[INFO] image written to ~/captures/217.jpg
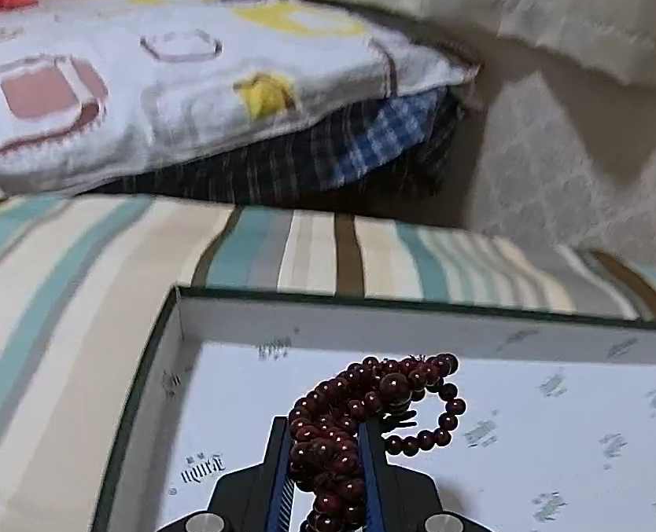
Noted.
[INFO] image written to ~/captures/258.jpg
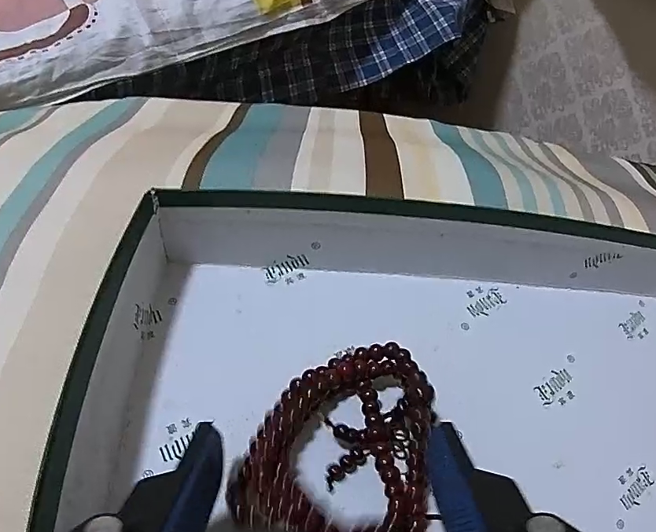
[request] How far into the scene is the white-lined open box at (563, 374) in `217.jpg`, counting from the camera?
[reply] About 244 mm.
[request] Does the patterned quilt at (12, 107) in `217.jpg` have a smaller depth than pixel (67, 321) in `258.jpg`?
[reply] Nope.
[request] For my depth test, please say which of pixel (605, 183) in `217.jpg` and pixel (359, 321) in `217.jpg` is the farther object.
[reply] Pixel (605, 183) in `217.jpg`.
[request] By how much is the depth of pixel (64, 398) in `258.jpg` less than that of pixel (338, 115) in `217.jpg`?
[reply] 605 mm.
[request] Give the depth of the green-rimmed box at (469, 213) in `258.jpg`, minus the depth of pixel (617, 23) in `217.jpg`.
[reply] -388 mm.
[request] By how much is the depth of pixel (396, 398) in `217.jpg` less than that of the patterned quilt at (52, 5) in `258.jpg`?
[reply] 278 mm.
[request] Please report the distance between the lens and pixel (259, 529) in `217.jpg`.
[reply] About 71 mm.
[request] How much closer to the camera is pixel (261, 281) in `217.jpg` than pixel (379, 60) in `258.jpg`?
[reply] 370 mm.
